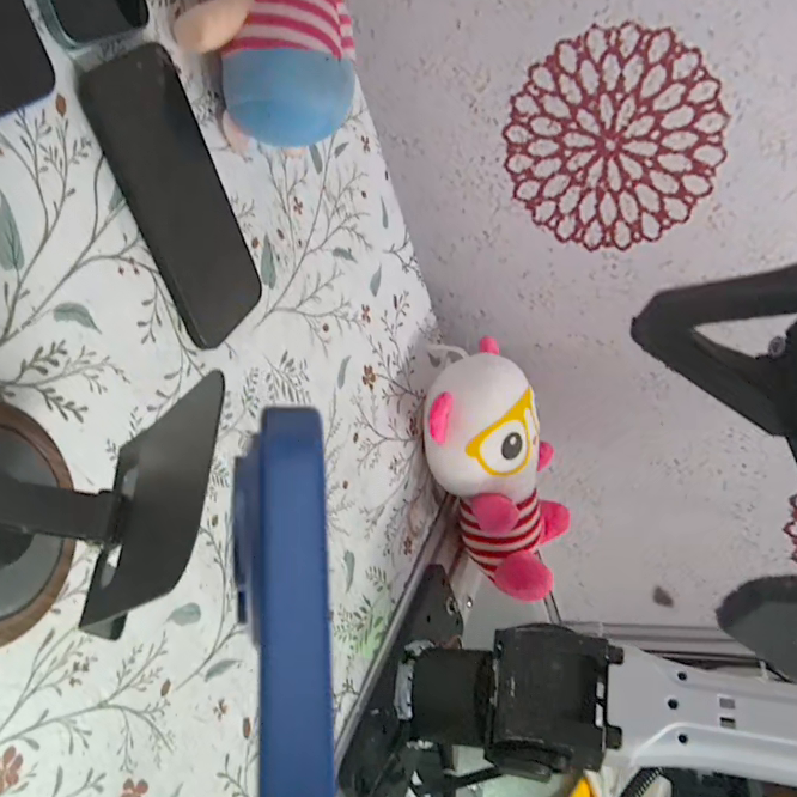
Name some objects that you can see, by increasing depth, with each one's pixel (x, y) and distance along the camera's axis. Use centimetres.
- black smartphone: [135, 103], 41.2 cm
- pink and white plush toy: [484, 446], 62.8 cm

